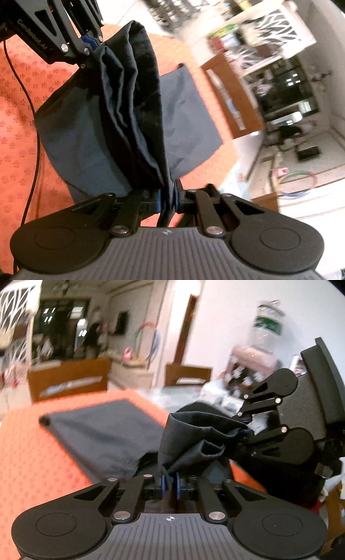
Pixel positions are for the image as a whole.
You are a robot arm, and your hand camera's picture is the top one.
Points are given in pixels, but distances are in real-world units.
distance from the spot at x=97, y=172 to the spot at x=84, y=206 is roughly 0.12 m
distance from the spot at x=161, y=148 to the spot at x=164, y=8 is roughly 3.00 m
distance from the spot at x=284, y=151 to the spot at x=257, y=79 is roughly 2.30 m
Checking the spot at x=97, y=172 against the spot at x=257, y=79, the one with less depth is the spot at x=97, y=172.
